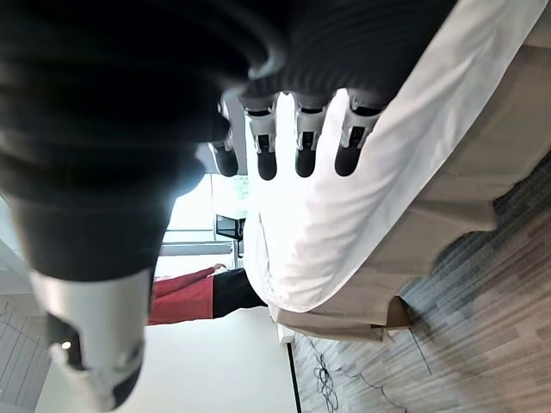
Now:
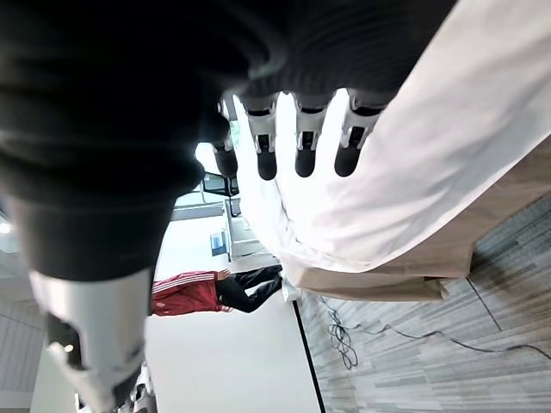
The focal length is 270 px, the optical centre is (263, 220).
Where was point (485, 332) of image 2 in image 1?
[422, 375]
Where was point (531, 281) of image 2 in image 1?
[445, 336]
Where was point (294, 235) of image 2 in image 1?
[269, 286]
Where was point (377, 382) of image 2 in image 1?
out of view
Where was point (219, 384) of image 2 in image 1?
out of view
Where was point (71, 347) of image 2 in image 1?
on the gripper
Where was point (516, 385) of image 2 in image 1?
out of view
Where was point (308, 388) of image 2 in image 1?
out of view
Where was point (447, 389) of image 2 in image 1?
out of view
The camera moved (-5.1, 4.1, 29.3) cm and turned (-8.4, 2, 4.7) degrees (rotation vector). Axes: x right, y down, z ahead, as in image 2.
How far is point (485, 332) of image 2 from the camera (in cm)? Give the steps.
Match in image 1: (422, 375)
Lens distortion: small
Corrected for the turn = (422, 375) rotated by (8.4, -2, -4.7) degrees = (409, 312)
Shift in x = 409 - 485 = -76 px
Pixels from centre = 409 - 263 = 146 px
Depth = (focal length * move right - pixels from centre * move ahead) / shift = (270 * (-5.1) - 146 * 29.3) / (-76) = (-1377 - 4277.8) / (-76) = -5654.8 / (-76) = 74.4 cm
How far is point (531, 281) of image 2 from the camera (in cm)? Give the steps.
Match in image 1: (445, 336)
Lens distortion: small
Corrected for the turn = (445, 336) rotated by (8.4, -2, -4.7) degrees = (431, 276)
Shift in x = 431 - 531 = -100 px
Pixels from centre = 431 - 263 = 168 px
Depth = (focal length * move right - pixels from centre * move ahead) / shift = (270 * (-5.1) - 168 * 29.3) / (-100) = (-1377 - 4922.4) / (-100) = -6299.4 / (-100) = 63.0 cm
